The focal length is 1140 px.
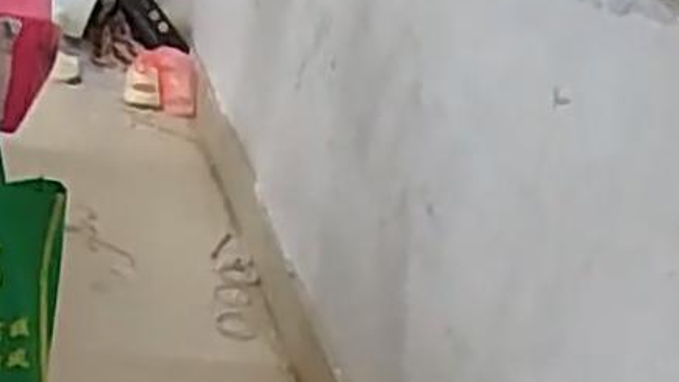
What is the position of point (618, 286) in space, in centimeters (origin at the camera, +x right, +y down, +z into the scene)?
(29.8, 10.1, 125.8)

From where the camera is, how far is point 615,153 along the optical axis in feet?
4.235

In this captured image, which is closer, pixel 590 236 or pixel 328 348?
pixel 590 236

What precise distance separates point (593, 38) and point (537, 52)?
18.7cm

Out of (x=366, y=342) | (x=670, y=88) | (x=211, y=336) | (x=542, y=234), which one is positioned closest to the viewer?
(x=670, y=88)

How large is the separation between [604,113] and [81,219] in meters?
1.630

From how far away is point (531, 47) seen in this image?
5.116 feet

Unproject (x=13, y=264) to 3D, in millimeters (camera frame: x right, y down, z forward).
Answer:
(-425, 96, 1461)

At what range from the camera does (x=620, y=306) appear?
49.25 inches

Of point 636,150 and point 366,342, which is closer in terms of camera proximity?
point 636,150

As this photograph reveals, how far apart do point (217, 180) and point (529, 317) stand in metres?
1.499

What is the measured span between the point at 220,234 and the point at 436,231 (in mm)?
953

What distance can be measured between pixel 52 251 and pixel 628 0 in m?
0.815

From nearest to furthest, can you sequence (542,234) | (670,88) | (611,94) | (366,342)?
(670,88) < (611,94) < (542,234) < (366,342)

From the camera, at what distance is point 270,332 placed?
228.3 cm

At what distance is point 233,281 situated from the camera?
250.8cm

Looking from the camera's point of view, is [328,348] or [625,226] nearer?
[625,226]

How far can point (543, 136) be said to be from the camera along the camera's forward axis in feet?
4.772

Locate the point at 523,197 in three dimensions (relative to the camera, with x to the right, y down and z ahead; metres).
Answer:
(0.241, 0.007, 1.523)

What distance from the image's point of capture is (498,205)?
1.599 metres

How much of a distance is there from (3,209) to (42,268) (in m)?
0.107

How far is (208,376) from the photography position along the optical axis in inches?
82.40

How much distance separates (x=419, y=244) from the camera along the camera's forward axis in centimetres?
185.0
